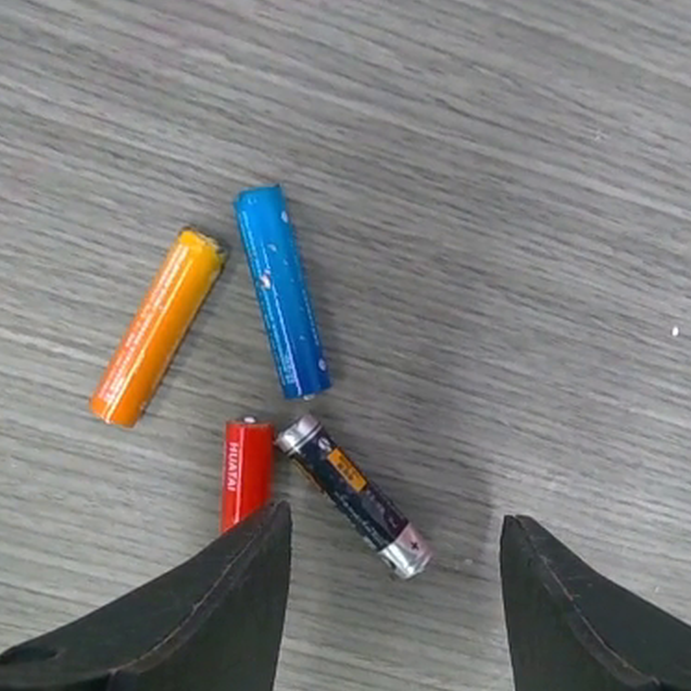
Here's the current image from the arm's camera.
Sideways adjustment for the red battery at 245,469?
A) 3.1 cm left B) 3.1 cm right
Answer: A
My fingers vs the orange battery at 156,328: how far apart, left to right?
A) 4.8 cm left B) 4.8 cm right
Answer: A
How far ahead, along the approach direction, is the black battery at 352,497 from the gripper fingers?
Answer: 0.8 cm
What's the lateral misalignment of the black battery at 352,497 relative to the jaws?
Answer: 0.9 cm left
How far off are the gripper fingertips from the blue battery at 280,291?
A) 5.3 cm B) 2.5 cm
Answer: A
